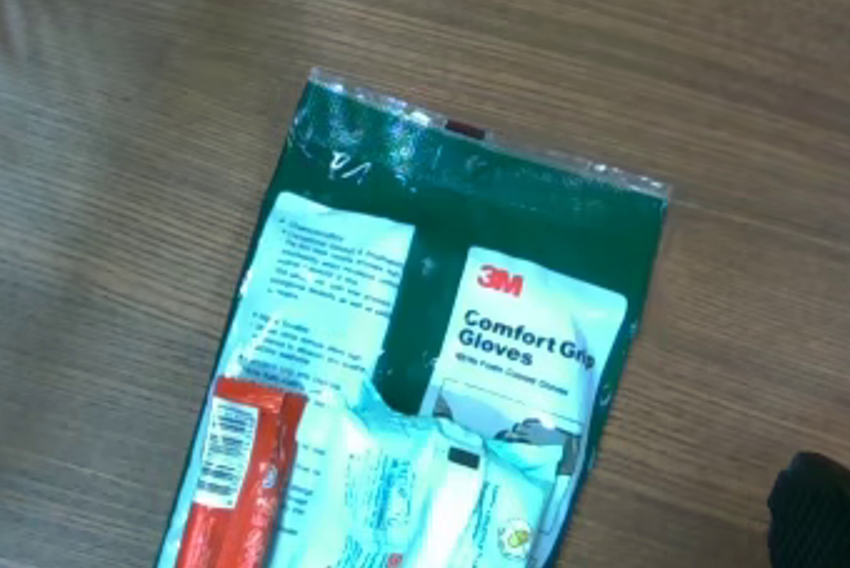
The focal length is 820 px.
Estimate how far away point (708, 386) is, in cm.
29.5
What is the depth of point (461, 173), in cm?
30.5
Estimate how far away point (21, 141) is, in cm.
30.3
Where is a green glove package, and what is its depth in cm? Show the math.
Location: (451, 271)
Endpoints: (221, 353), (589, 469)
Size in pixels = sqrt((589 - 221)^2 + (469 - 353)^2) = 386 px
Real size: about 13.6 cm
Distance = focal length * real size / size in pixels = 820 * 13.6 / 386 = 28.9 cm
